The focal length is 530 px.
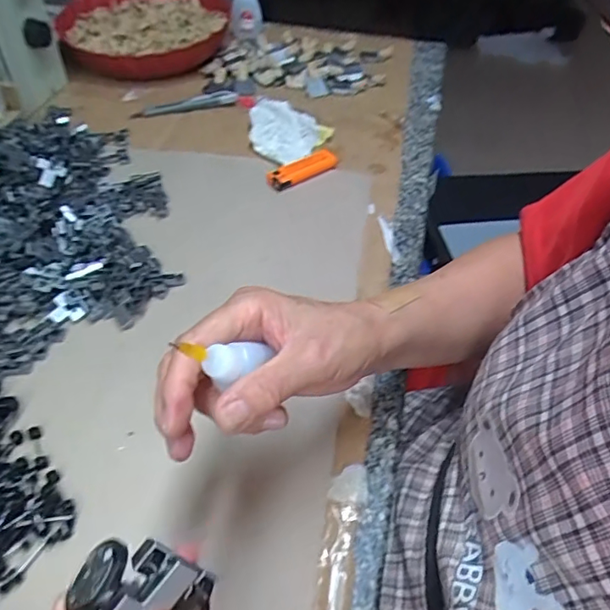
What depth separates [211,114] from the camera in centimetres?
65.4

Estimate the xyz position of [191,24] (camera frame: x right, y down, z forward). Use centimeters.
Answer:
(-16.3, -40.0, 75.1)

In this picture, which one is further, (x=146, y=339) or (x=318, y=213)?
(x=318, y=213)

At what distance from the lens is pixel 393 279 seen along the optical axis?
484mm

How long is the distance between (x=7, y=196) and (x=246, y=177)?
225 millimetres

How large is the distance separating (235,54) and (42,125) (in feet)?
0.94

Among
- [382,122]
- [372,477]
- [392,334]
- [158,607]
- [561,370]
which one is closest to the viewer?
[158,607]

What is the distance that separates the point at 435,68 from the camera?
31.09 inches

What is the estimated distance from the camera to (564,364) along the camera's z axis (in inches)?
9.57

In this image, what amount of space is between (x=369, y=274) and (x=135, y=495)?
26.6cm

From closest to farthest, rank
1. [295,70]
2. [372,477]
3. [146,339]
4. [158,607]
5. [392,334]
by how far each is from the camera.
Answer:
1. [158,607]
2. [392,334]
3. [372,477]
4. [146,339]
5. [295,70]

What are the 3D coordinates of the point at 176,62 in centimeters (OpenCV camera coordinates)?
(-16.7, -31.5, 68.2)

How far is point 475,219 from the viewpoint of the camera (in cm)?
88.3

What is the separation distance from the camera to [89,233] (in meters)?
0.48

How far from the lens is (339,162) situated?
0.58 metres

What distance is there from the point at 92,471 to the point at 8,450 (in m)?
0.06

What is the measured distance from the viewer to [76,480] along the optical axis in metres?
0.34

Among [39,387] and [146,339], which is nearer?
[39,387]

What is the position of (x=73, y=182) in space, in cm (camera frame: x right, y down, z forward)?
(-23.2, -12.3, 52.7)

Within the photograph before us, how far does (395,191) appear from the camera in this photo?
57.3 centimetres

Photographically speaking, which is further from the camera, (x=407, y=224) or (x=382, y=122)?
(x=382, y=122)

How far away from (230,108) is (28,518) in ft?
1.68

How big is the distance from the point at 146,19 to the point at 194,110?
18.5 cm
